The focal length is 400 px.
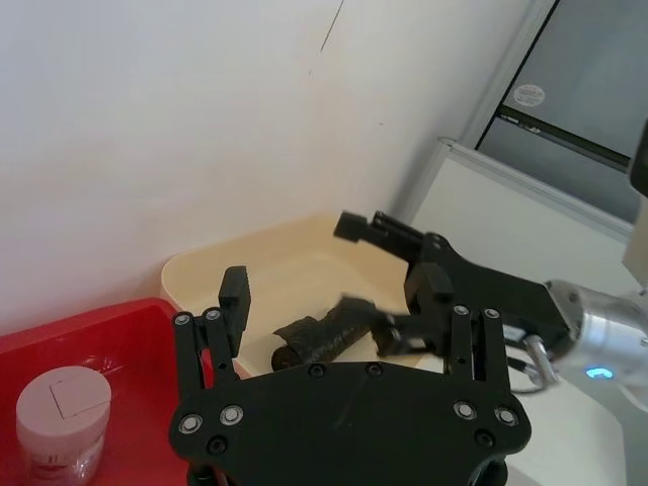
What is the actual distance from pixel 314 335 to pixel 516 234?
0.582 metres

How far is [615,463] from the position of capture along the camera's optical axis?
1.990ft

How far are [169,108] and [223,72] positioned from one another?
5.8cm

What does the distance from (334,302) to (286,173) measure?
213 mm

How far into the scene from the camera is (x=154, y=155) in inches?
12.92

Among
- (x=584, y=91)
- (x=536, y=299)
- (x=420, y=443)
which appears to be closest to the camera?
(x=420, y=443)

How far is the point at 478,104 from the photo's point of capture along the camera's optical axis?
3.408 ft

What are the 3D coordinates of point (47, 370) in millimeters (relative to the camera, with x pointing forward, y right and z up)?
(305, -214, -98)

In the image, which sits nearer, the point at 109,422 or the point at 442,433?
the point at 442,433

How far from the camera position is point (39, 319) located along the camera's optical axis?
0.319 m

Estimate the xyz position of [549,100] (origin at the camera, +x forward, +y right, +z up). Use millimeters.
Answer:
(1030, 591, 372)

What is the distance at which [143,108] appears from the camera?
0.296m

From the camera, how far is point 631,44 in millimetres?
931

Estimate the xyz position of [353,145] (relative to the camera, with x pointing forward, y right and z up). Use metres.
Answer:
(0.608, 0.047, 0.150)

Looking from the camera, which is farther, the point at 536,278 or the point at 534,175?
the point at 534,175

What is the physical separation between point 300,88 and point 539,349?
342 millimetres

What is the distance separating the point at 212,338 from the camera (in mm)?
144

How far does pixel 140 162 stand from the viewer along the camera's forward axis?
320 mm

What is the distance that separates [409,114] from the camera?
27.74 inches

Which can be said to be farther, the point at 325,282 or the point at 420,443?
the point at 325,282

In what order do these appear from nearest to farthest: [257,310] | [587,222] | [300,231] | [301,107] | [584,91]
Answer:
[301,107], [257,310], [300,231], [587,222], [584,91]

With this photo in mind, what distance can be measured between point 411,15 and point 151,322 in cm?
48.5

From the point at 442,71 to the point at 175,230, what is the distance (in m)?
0.562
